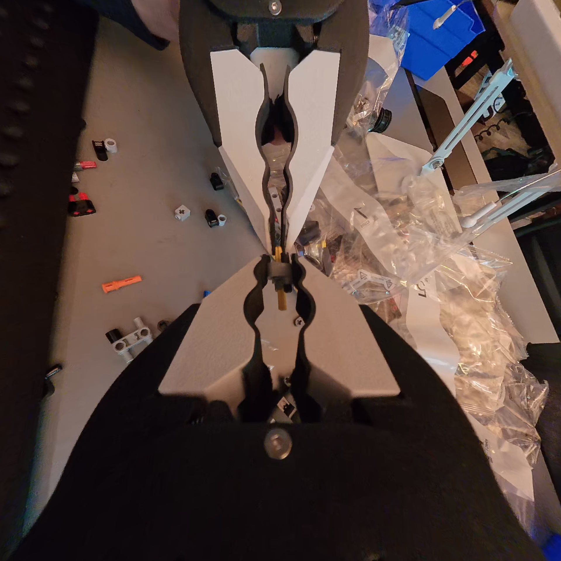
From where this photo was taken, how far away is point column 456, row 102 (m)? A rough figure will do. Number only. 0.55
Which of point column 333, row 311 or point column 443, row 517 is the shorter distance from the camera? point column 443, row 517
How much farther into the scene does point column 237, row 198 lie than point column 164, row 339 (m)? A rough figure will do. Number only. 0.15
